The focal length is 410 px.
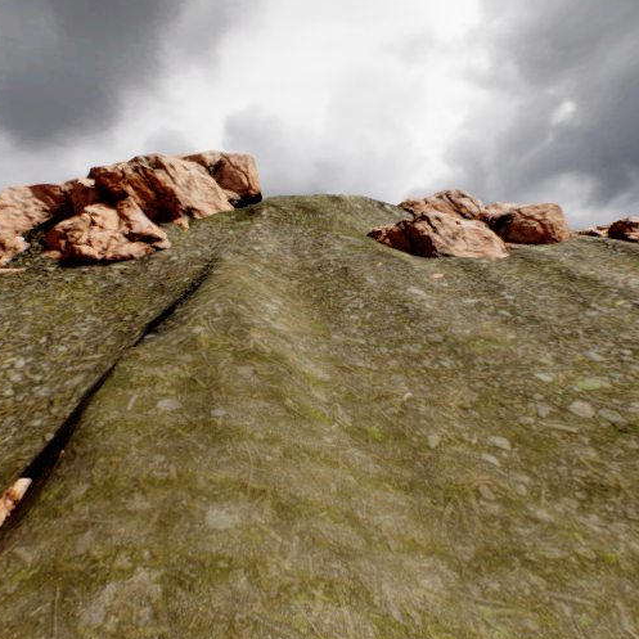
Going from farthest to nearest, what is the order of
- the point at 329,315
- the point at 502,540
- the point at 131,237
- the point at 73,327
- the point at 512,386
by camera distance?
the point at 131,237 → the point at 73,327 → the point at 329,315 → the point at 512,386 → the point at 502,540

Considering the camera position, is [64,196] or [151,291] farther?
[64,196]

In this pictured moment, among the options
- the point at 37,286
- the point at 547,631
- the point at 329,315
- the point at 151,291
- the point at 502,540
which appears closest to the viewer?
the point at 547,631

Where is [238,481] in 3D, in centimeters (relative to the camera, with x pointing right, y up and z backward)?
(-317, -629, -1698)

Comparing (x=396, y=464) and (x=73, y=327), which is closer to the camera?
(x=396, y=464)

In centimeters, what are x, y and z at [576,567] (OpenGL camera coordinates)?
(953, -910, -1585)

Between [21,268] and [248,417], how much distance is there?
4474 cm

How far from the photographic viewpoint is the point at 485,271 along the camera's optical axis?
1714 inches

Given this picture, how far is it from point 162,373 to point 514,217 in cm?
4890

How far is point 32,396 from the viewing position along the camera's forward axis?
30.8 m

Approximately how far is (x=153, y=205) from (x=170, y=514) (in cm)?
5298

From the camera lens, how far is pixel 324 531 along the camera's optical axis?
50.6 feet

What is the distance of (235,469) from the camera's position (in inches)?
689

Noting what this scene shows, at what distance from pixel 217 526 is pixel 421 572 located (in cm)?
728

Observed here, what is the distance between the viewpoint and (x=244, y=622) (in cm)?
1212

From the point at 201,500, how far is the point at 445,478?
11.0 m

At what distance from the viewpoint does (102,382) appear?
932 inches

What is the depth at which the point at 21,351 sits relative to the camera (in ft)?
119

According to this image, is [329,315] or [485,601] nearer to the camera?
[485,601]

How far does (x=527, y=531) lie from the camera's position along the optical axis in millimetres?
17252

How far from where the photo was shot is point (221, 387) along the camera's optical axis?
74.1ft

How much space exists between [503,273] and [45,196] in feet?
207

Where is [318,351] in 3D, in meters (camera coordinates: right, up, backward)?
(-0.07, -2.14, -29.28)
